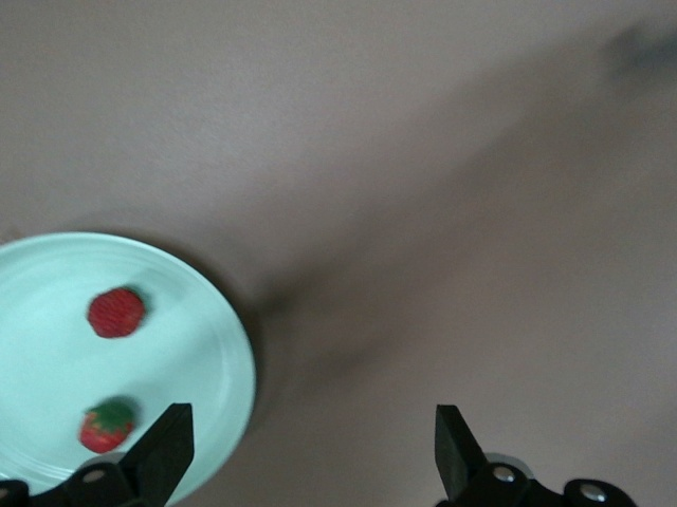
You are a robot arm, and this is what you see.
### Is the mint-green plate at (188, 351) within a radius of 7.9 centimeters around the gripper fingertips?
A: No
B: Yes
A

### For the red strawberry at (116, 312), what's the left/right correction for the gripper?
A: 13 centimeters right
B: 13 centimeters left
B

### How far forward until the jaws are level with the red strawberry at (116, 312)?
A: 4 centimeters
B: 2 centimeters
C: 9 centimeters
C

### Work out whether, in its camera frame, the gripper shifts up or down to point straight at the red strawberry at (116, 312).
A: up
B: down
A

